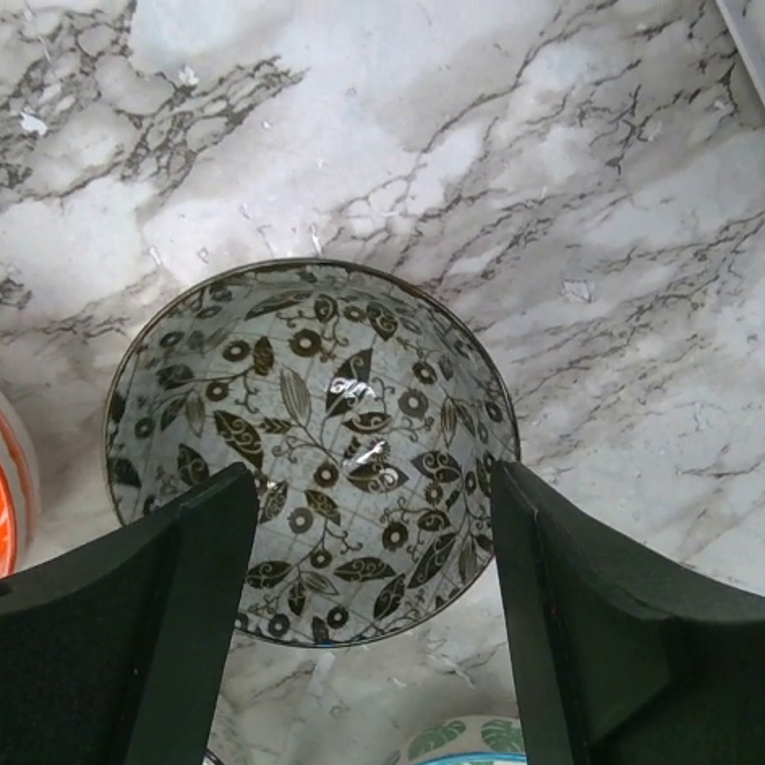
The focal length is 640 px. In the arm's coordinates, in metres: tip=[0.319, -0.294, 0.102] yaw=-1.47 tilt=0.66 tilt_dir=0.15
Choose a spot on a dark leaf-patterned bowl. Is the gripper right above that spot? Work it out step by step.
Dark leaf-patterned bowl: at (320, 373)
Where the gripper would land: (386, 416)
Gap right in the picture ≈ -0.021 m
Gap up in the picture ≈ 0.014 m
Picture right, in the arm's axes = (cos(yaw), sin(yaw)) = (cos(-1.47), sin(-1.47)) = (0.101, -0.995)
Picture up, in the arm's axes = (-sin(yaw), cos(yaw)) = (0.995, 0.101)
Move = gap right × picture right + gap up × picture up = -0.021 × (0.101, -0.995) + 0.014 × (0.995, 0.101) = (0.012, 0.022) m
Target = tip + move = (0.319, -0.294) + (0.012, 0.022) = (0.331, -0.272) m
Length of the move = √(0.012² + 0.022²) = 0.025 m
Lined up (within 0.02 m)? 0.025 ≥ 0.02, so no
